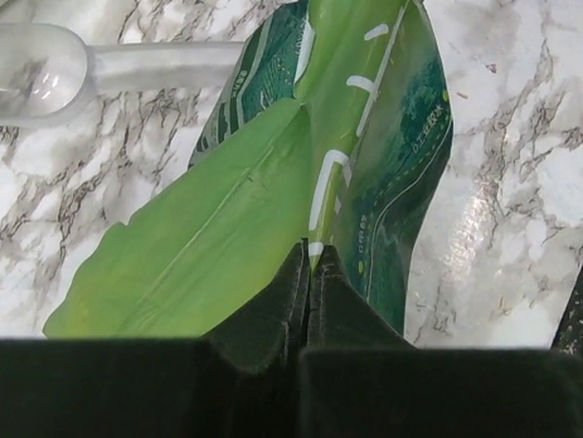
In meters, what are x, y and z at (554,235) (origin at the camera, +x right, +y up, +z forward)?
(0.173, -0.011, 0.310)

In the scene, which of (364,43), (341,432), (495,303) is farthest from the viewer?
(495,303)

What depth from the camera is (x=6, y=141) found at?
1.066 ft

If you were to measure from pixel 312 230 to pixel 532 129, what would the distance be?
246mm

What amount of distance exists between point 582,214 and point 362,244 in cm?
20.9

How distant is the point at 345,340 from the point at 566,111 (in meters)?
0.32

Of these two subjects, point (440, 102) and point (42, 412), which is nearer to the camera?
point (42, 412)

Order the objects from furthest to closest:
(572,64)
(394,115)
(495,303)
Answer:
(572,64), (495,303), (394,115)

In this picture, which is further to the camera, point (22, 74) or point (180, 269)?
point (22, 74)

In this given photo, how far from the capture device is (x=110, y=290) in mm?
166

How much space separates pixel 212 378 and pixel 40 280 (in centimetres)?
30.5

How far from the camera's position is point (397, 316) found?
0.720 feet

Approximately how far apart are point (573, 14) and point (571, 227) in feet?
0.52

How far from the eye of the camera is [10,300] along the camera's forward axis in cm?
30.9

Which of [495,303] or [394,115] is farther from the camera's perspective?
[495,303]

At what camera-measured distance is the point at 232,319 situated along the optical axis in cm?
9.4

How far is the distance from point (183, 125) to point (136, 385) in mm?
306

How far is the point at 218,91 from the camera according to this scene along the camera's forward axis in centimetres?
32.9

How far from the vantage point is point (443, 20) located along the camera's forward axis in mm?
335

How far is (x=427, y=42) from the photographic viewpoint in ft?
0.61

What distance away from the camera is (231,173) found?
166 millimetres

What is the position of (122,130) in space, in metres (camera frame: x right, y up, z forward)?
(-0.108, 0.057, 0.325)

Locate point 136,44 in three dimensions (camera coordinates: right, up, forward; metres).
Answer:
(-0.092, 0.104, 0.297)
